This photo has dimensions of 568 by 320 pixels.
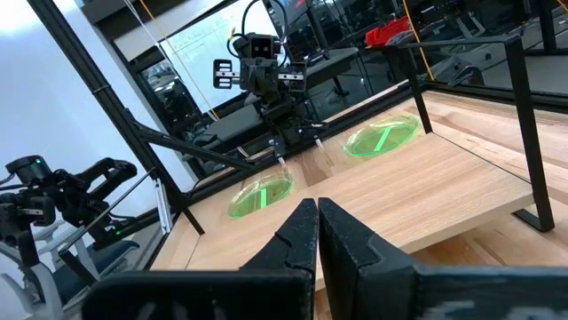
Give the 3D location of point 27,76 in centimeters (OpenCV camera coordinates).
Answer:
(-212.9, -67.5, 231.1)

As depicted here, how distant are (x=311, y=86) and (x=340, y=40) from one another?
2695 millimetres

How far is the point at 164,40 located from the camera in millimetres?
3181

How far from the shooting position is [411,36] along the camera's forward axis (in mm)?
2354

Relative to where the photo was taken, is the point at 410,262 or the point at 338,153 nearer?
the point at 410,262

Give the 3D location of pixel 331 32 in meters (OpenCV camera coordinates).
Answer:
(0.492, -1.522, 3.424)

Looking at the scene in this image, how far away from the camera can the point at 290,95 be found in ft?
2.371

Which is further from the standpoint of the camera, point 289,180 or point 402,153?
point 289,180

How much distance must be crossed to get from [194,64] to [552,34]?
140.95 inches

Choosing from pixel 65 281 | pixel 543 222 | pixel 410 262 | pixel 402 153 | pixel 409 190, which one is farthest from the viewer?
pixel 65 281

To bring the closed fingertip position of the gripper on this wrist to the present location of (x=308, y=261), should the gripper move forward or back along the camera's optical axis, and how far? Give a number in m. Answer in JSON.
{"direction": "back", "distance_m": 0.048}

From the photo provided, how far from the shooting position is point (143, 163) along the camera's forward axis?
2.386 ft

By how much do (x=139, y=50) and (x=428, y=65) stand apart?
11.069ft

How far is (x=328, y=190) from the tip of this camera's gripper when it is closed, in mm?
308

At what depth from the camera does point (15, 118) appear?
2209 millimetres

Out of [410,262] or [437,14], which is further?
[437,14]

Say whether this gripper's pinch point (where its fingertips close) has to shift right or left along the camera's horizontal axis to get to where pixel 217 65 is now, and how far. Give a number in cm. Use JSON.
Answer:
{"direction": "left", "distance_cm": 15.6}

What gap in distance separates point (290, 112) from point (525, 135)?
55.5 cm

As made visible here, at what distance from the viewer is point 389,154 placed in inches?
16.74

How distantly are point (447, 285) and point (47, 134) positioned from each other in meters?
3.087

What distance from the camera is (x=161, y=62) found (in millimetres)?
3276

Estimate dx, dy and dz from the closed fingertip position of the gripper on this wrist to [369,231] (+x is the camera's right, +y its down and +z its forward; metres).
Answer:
(0.010, 0.000, -0.033)

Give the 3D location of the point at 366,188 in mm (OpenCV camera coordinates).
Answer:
(98, 36, 374)

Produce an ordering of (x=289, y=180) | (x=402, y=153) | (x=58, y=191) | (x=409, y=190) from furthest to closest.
(x=58, y=191) → (x=289, y=180) → (x=402, y=153) → (x=409, y=190)

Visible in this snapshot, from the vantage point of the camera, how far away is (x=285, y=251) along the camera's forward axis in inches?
2.56

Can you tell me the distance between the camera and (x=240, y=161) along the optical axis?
773 millimetres

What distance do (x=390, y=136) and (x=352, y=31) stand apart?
3195 millimetres
